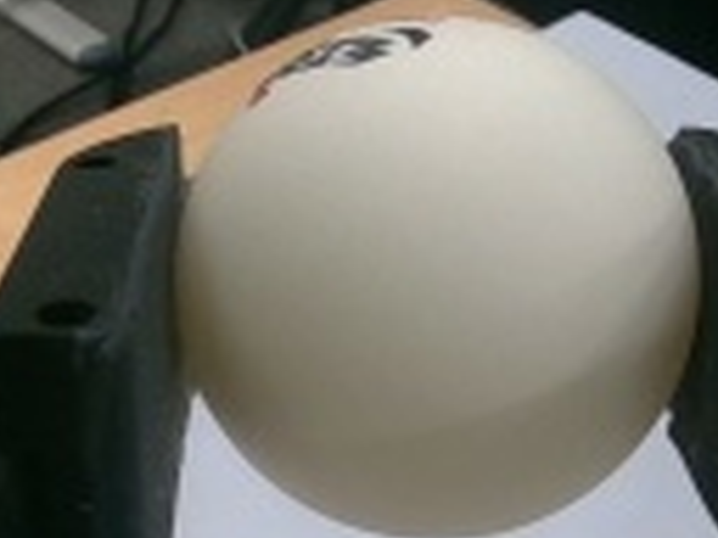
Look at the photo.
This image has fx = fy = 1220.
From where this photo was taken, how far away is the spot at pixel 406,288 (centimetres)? Approximately 9.5 centimetres.
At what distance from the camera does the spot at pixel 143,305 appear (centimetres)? Looks like 8.9 centimetres.
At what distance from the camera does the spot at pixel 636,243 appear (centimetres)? 9.8 centimetres from the camera.
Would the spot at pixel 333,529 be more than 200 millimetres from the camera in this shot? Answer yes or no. yes
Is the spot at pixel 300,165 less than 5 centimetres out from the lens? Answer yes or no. no
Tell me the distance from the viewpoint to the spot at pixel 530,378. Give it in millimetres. About 95 millimetres from the camera.
